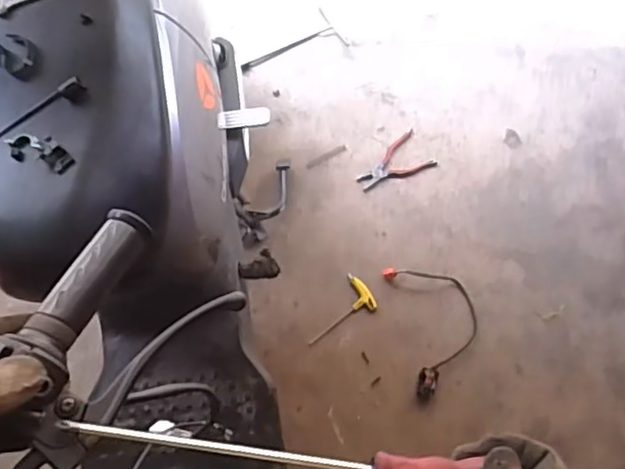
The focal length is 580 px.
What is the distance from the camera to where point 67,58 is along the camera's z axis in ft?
2.423

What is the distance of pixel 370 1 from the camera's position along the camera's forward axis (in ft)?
5.670

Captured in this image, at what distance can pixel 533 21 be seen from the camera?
1.623m

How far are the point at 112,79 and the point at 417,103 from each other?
96.2 cm

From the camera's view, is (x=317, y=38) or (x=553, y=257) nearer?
(x=553, y=257)

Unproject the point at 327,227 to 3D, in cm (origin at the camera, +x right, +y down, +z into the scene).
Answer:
(4.0, -1.8, 145.0)

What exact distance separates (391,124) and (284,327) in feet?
1.936

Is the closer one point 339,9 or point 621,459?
point 621,459

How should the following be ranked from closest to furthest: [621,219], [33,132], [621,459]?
[33,132]
[621,459]
[621,219]

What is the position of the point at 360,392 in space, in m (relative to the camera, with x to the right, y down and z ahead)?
(0.110, 0.357, 1.329)

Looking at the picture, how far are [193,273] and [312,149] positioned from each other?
1.910 ft

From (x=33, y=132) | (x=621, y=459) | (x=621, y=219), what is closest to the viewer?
(x=33, y=132)

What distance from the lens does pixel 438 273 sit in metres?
1.385

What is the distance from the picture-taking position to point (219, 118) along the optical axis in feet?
3.362

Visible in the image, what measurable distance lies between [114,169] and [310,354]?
0.777 metres

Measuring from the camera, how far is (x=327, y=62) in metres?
1.602

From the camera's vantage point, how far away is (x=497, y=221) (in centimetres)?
142.0

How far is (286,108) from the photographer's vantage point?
1551 mm

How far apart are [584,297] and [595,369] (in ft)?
0.555

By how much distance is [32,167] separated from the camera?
27.88 inches

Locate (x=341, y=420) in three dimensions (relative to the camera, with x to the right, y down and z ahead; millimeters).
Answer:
(68, 417, 1322)

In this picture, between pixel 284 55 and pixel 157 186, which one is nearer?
pixel 157 186

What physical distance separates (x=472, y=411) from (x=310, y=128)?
0.803 metres
